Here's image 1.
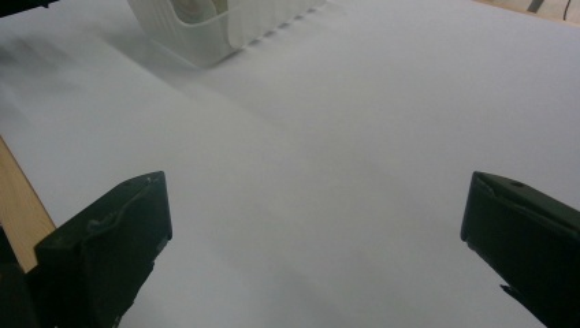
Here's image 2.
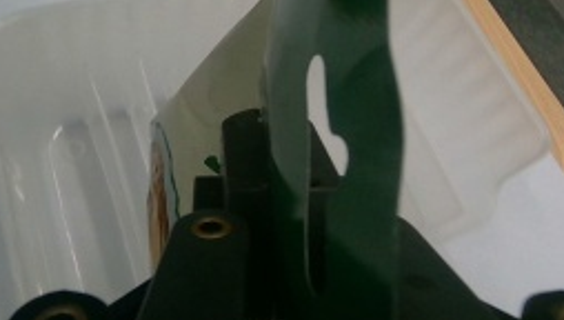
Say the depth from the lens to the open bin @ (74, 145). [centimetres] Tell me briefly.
Approximately 26.1cm.
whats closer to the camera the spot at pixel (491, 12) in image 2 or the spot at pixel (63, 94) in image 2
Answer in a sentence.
The closer one is the spot at pixel (63, 94) in image 2.
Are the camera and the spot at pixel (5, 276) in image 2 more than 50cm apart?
no
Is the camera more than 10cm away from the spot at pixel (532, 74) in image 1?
yes
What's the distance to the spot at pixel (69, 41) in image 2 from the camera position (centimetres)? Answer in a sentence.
I'd estimate 20.9cm.
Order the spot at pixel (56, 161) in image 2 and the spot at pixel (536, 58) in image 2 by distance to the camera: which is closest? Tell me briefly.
The spot at pixel (56, 161) in image 2.
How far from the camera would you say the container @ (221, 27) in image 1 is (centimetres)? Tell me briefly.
Roughly 28.5cm from the viewpoint.
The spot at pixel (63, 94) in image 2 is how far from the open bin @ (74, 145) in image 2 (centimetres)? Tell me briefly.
Somewhere around 3.4cm.
